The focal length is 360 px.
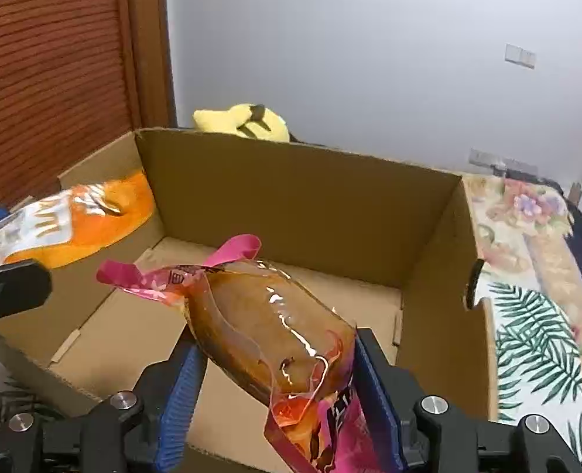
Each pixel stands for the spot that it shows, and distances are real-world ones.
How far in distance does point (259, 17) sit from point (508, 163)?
1580 mm

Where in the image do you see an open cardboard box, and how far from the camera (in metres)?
(304,179), 0.298 metres

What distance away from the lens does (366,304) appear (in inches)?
12.27

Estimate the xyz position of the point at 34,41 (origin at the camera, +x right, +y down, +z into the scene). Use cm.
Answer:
(-62.7, -48.8, 62.5)

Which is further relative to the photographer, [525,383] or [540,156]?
[540,156]

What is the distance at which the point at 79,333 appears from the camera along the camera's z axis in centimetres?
26.6

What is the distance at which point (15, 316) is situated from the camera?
0.674 feet

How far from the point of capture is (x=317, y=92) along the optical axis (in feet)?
6.084

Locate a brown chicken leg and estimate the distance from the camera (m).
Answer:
(270, 326), 0.090 m

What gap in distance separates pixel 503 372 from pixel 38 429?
31.0cm

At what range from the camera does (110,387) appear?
226 millimetres

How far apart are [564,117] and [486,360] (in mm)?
2040

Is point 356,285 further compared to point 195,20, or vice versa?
point 195,20

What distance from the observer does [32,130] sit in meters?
0.711

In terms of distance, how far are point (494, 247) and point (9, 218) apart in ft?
3.173

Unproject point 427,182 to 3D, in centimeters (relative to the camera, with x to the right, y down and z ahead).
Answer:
(10.6, -4.2, 26.4)

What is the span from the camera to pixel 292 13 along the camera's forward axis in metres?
1.627

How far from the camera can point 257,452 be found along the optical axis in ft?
0.658

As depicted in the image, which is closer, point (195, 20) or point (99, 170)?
point (99, 170)
